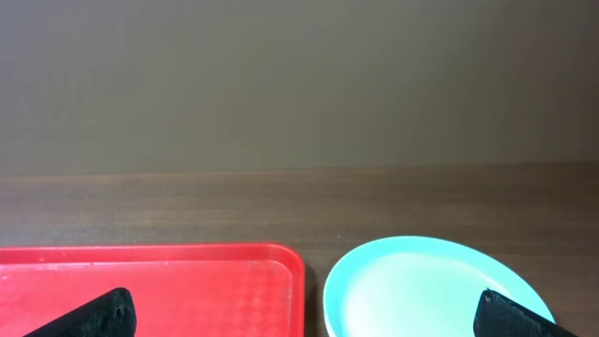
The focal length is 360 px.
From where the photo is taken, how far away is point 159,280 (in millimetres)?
382

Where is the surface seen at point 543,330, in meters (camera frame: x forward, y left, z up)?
(0.068, -0.048, -0.032)

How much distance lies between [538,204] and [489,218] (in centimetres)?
9.0

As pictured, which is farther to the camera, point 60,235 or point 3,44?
point 3,44

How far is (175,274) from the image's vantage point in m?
0.390

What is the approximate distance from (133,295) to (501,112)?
59.1 centimetres

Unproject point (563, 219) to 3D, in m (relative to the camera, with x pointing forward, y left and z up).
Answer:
(0.454, -0.346, -0.067)

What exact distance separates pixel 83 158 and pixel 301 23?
455 millimetres

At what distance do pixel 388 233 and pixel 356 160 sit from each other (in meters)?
0.204

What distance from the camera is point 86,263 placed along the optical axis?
16.11 inches

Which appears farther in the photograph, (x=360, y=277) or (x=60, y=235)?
(x=60, y=235)

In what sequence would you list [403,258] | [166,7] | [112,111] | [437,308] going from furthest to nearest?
[112,111] → [166,7] → [403,258] → [437,308]

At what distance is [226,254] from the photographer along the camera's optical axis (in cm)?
40.5

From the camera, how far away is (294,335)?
0.301 m

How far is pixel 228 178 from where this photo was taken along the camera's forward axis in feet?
2.022

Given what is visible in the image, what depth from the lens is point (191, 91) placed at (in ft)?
1.919

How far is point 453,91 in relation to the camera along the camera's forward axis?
56.8 cm

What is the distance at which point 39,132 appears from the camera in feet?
2.065

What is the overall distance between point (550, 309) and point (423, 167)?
330 millimetres

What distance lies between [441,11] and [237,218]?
42.1 centimetres

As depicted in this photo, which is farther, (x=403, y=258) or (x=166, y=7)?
(x=166, y=7)

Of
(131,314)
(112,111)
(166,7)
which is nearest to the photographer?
(131,314)

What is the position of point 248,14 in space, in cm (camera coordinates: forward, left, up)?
(53.2, 7.5, 22.8)
